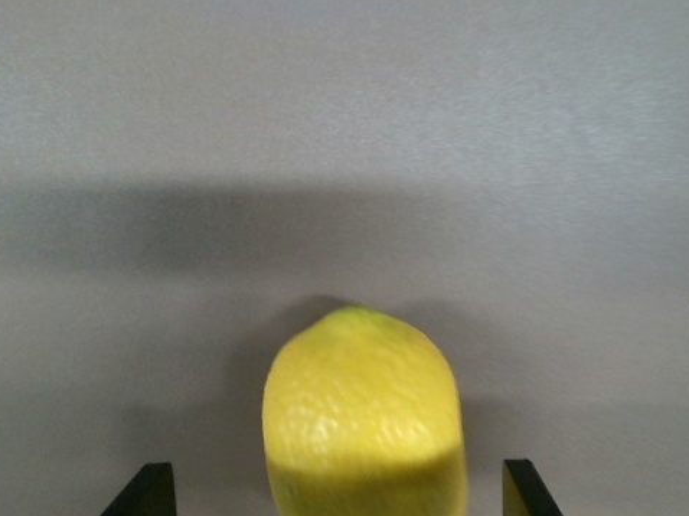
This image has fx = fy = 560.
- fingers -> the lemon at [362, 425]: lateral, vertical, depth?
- That's 0.7 cm right, 2.3 cm up and 2.2 cm back.
